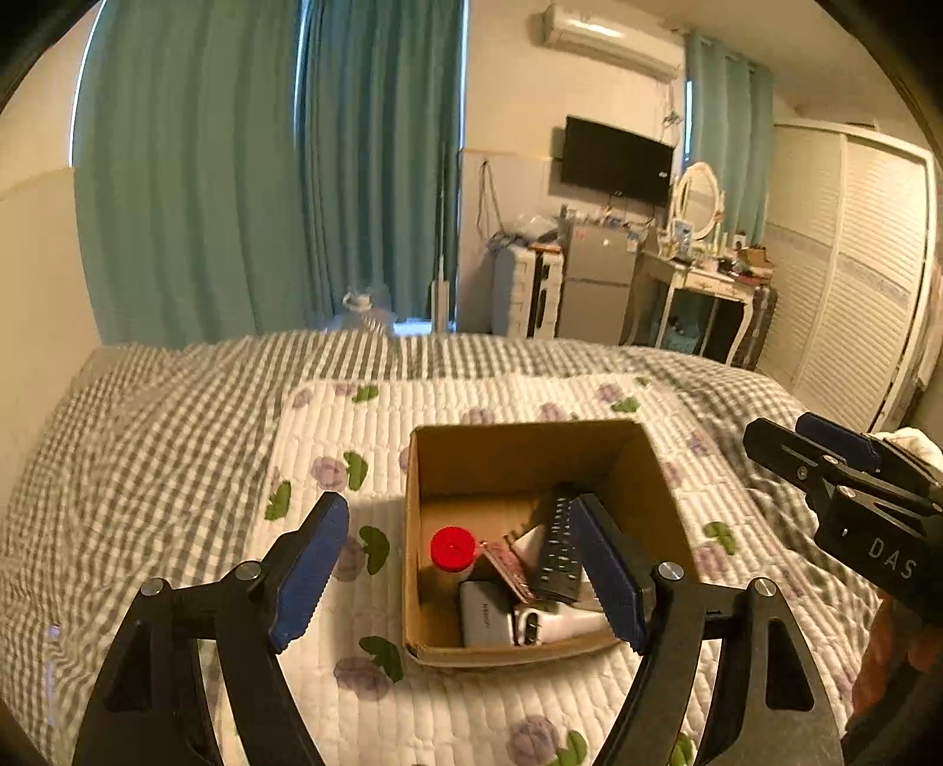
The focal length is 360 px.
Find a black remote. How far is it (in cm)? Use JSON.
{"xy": [557, 544], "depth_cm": 29.2}
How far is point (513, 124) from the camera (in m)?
1.582
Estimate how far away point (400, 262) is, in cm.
204.5
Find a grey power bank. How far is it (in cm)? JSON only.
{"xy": [485, 613], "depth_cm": 25.2}
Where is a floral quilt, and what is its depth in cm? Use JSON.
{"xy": [471, 401], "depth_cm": 48.1}
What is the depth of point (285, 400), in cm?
42.1
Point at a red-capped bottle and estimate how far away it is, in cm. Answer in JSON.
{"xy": [452, 548], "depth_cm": 26.2}
